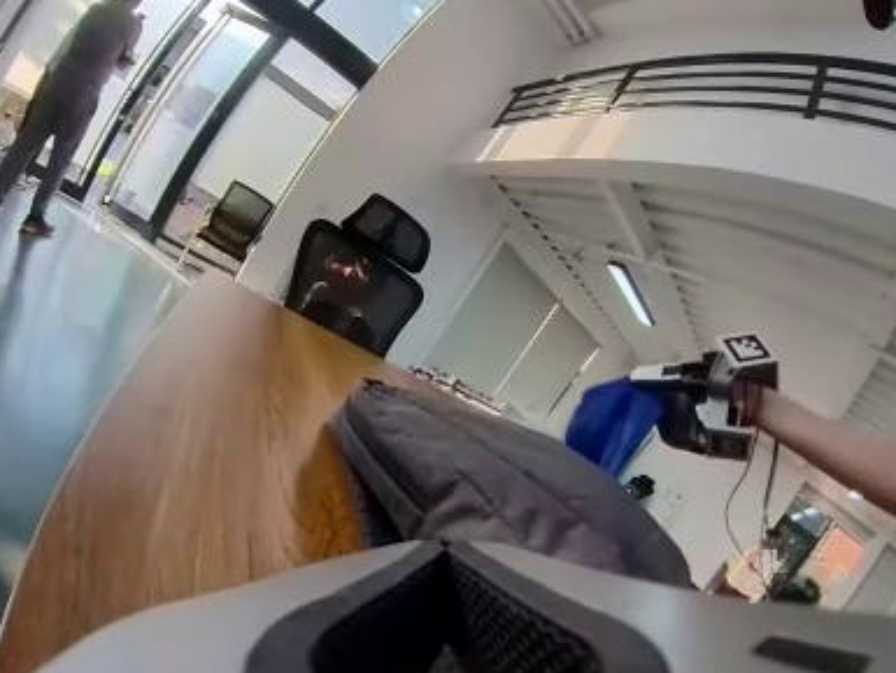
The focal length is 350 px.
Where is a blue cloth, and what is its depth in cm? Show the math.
Position in the image: (613, 420)
Endpoints: (579, 401), (643, 440)
Size in the image = sqrt((643 - 579)^2 + (440 - 401)^2) = 75 px
Physical size: about 10.7 cm
Distance = focal length * physical size / size in the image = 350 * 10.7 / 75 = 49.9 cm
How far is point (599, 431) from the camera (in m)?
0.465
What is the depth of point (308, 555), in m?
0.232
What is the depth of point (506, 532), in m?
0.223
